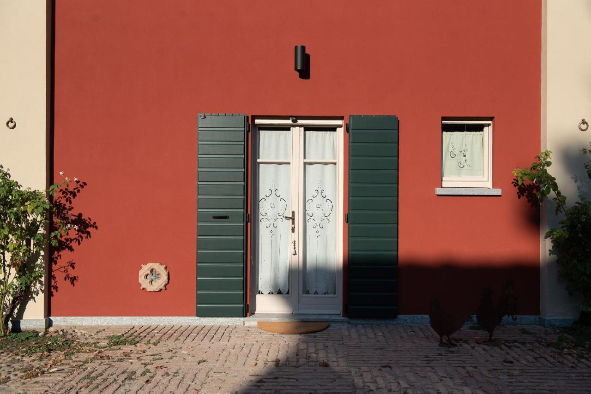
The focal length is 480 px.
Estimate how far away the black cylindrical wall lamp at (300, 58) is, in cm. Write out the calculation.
Edge pixels: (300, 45), (299, 72)
Real span: about 31.8 cm
Span in the image = sqrt((300 - 299)^2 + (72 - 45)^2) = 27 px
Depth = focal length * real span / span in the image = 480 * 31.8 / 27 = 565.3 cm
